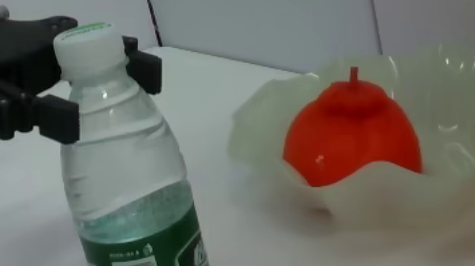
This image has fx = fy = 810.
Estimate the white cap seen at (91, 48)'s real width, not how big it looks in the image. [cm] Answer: Probably around 3.1 centimetres.
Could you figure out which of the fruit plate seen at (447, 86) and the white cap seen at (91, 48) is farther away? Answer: The fruit plate is further away.
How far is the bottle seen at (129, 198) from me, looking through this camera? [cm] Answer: It's roughly 37.6 centimetres from the lens.
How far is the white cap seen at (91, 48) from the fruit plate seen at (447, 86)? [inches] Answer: Roughly 13.1 inches in a straight line.
